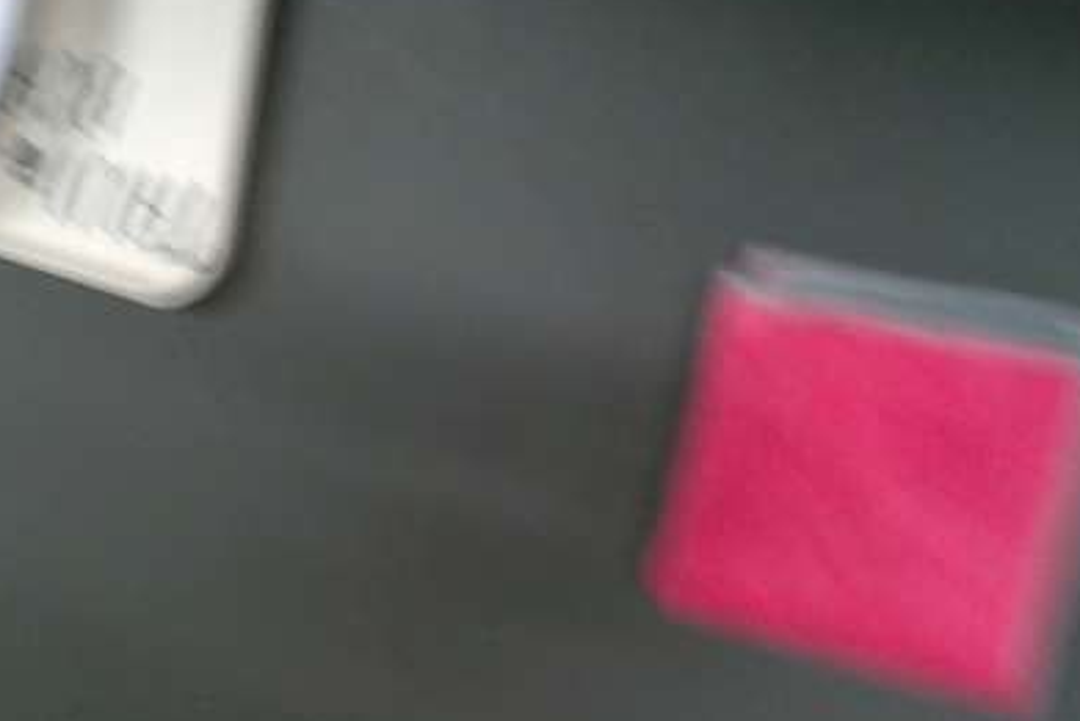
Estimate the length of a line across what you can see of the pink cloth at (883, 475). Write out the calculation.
Actual size ≈ 11.1 cm
Endpoints: (836, 661), (922, 324)
Apparent size = √((922 - 836)² + (661 - 324)²) = 348 px
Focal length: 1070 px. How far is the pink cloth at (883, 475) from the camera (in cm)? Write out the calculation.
Distance = focal length · actual size / apparent size = 1070 · 11.1 / 348 = 34.1 cm
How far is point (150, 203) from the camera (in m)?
0.427
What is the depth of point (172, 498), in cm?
45.7
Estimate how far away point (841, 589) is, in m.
0.344
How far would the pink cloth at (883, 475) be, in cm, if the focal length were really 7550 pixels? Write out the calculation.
Distance = focal length · actual size / apparent size = 7550 · 11.1 / 348 = 240.8 cm
